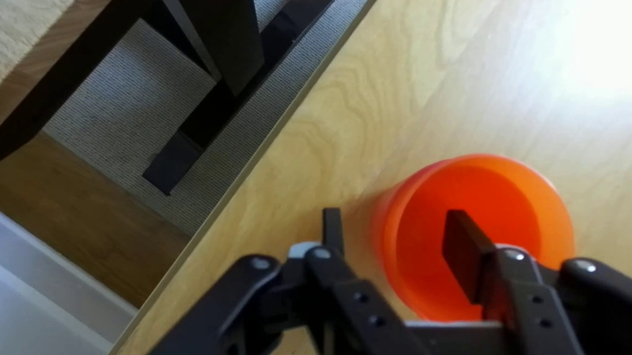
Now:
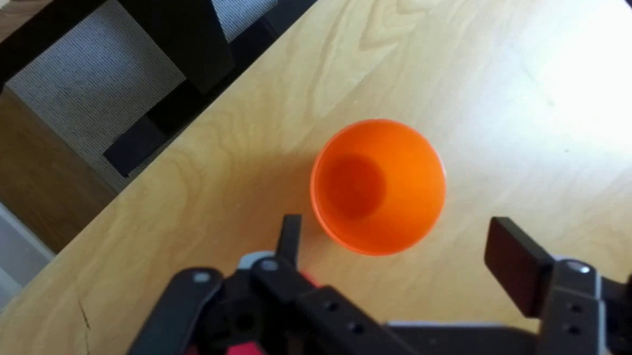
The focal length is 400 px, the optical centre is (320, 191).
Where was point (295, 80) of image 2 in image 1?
[419, 20]
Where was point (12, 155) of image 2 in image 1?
[49, 193]
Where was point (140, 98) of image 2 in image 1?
[167, 115]
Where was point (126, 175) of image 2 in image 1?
[167, 193]
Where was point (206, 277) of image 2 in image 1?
on the gripper
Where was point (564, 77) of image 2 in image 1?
out of view
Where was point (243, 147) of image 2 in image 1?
[373, 105]
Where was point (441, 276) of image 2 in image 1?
[615, 218]
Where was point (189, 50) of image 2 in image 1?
[228, 46]
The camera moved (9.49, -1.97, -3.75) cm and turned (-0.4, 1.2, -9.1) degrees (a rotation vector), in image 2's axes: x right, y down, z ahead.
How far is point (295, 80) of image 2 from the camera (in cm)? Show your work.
Match in image 1: (419, 20)
Lens distortion: small
With the camera's turn undone = (419, 20) rotated by (0.4, -1.2, 9.1) degrees = (436, 35)
Parallax in x = 436 - 295 = 141 px
Pixels from centre = 436 - 320 = 116 px
Depth = (focal length * move right - pixels from centre * move ahead) / parallax = (400 * 9.49 - 116 * (-3.75)) / 141 = (3796 - (-435)) / 141 = 4231 / 141 = 30.0 cm
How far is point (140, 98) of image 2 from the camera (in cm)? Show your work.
Match in image 1: (167, 115)
Lens distortion: small
With the camera's turn undone = (167, 115) rotated by (0.4, -1.2, 9.1) degrees = (171, 87)
Parallax in x = 171 - 140 = 31 px
Pixels from centre = 171 - 320 = -149 px
Depth = (focal length * move right - pixels from centre * move ahead) / parallax = (400 * 9.49 - (-149) * (-3.75)) / 31 = (3796 - 558.75) / 31 = 3237.25 / 31 = 104.4 cm
